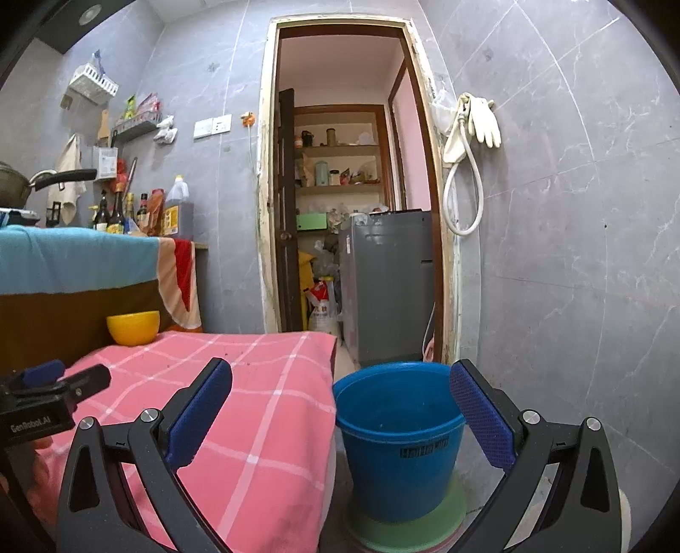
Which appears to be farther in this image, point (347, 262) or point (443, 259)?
point (347, 262)

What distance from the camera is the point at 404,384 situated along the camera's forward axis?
53.7 cm

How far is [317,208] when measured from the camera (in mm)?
2208

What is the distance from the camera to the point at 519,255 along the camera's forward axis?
0.688 meters

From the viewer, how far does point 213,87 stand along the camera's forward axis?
2.738ft

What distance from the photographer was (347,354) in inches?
66.81

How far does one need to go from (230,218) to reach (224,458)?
87.9cm

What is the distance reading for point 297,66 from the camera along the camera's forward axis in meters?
1.584

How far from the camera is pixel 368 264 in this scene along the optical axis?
1318 mm

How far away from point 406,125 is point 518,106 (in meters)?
1.335

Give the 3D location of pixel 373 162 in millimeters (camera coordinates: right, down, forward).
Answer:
(324, -1088, 2155)

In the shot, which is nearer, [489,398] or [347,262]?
[489,398]

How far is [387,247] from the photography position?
1321 millimetres

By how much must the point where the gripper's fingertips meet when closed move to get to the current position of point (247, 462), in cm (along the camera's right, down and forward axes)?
(-8.2, 12.5, 5.7)

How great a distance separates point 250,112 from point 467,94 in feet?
2.794

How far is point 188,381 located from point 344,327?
1.519 metres

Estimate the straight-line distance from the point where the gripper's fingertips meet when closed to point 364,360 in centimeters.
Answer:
131.1

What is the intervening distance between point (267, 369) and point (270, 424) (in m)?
0.133

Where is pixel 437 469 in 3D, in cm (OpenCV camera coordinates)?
(16.6, 30.8, 32.9)

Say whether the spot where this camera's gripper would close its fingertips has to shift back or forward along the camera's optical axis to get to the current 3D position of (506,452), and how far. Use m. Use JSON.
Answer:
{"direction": "back", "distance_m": 0.074}

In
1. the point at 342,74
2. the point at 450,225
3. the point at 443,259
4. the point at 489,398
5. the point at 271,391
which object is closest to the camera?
the point at 489,398

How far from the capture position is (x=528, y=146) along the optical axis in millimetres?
541

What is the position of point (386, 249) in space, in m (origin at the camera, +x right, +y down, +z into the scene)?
(0.253, -0.173, 1.321)

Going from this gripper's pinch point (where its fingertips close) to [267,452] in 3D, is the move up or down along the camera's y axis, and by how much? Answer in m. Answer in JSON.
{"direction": "down", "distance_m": 0.121}

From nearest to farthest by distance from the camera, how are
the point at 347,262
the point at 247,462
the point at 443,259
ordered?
1. the point at 247,462
2. the point at 443,259
3. the point at 347,262

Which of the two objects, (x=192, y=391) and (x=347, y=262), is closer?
(x=192, y=391)

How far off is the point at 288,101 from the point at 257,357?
78.19 inches
